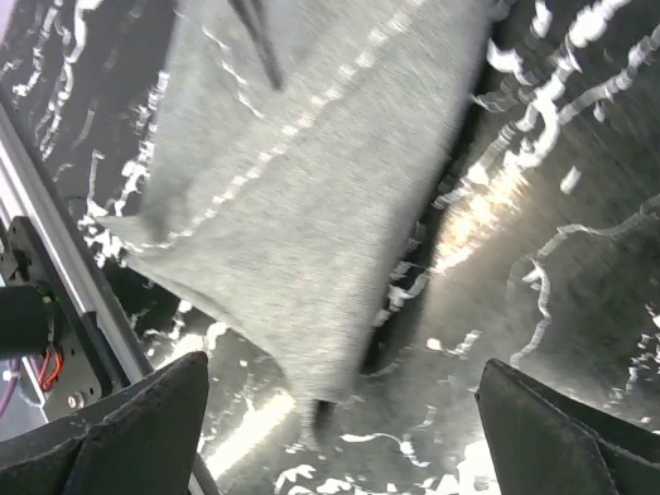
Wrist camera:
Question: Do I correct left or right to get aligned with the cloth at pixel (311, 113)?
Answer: left

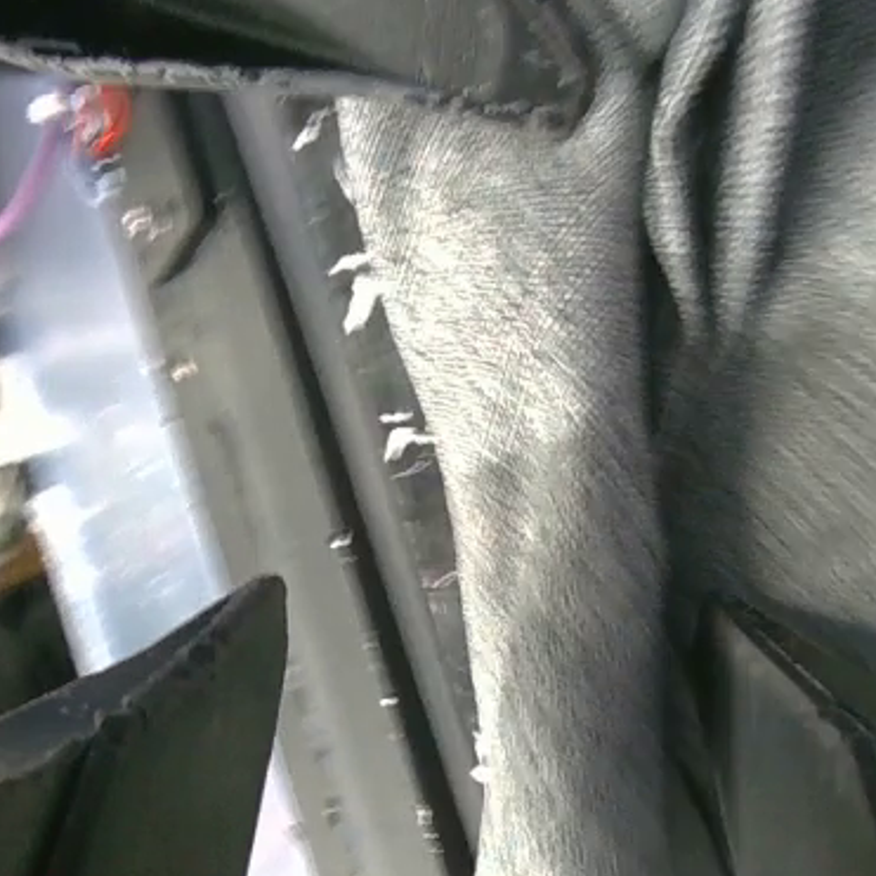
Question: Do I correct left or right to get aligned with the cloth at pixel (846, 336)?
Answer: right

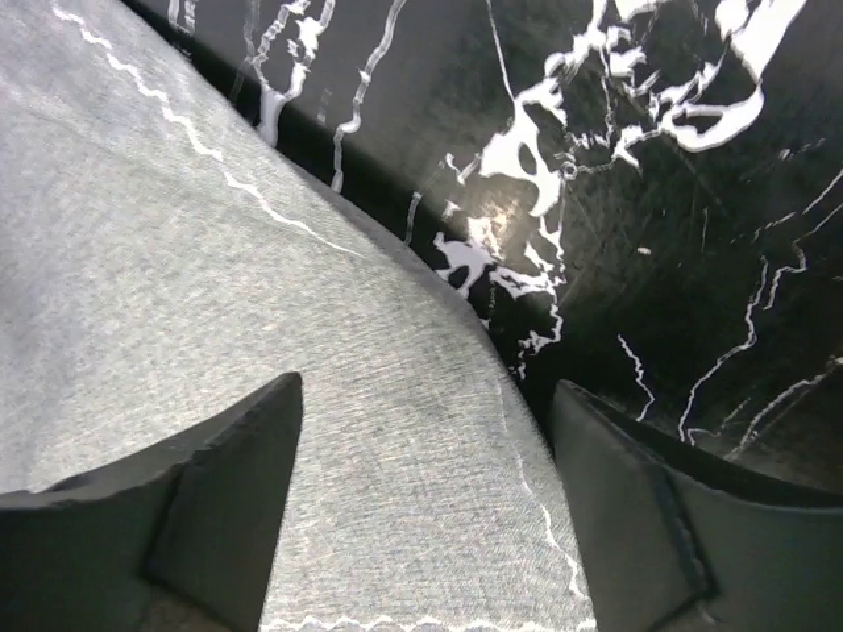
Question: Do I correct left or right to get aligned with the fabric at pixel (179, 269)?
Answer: left

